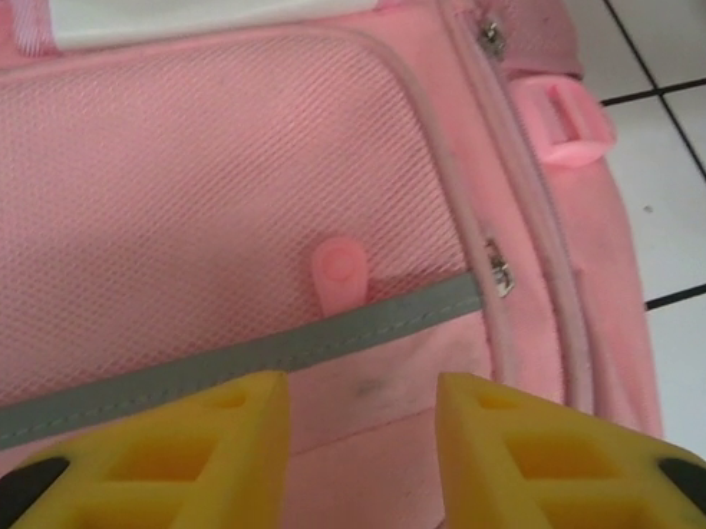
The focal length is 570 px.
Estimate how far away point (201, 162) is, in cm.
15.4
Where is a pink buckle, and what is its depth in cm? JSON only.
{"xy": [568, 128], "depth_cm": 18.6}
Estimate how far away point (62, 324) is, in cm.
13.9
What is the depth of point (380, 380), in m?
0.14
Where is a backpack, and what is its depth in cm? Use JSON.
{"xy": [247, 109], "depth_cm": 15.9}
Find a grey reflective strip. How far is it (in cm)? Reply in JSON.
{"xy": [68, 410], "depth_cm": 13.2}
